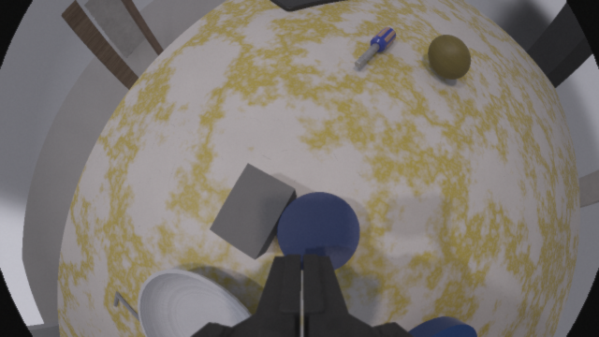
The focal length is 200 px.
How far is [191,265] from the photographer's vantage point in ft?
0.427

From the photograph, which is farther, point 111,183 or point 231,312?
point 111,183

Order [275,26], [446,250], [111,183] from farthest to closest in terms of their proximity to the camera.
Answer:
[275,26] → [111,183] → [446,250]

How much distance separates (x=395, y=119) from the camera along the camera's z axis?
164mm

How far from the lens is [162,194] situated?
148 millimetres

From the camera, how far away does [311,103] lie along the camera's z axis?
0.170 meters

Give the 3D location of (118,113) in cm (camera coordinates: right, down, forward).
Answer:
(-24.9, -7.5, 18.1)

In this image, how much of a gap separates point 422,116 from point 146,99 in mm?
318

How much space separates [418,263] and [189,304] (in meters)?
0.192

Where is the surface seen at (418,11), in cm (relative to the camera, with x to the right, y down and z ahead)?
(22.7, -29.8, 23.8)

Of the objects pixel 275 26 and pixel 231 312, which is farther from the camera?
pixel 275 26

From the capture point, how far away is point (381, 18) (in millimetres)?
219

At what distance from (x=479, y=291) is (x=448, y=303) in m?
0.048

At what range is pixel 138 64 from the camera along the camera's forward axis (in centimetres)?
138.2

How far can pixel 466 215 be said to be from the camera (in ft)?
0.444

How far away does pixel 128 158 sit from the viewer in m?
0.160

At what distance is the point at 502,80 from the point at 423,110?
0.266 meters
